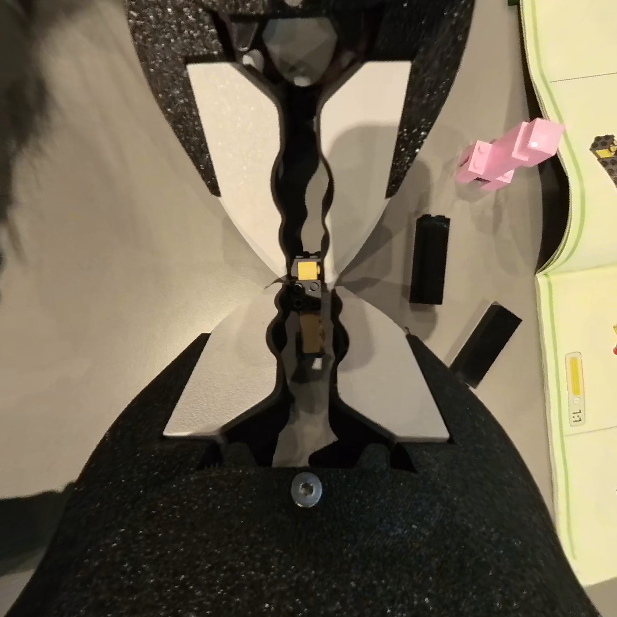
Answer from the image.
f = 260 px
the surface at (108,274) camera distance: 0.15 metres.
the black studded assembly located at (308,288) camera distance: 0.14 metres.
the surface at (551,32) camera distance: 0.14 metres.
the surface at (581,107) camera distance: 0.14 metres.
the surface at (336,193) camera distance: 0.10 metres.
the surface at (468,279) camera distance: 0.16 metres.
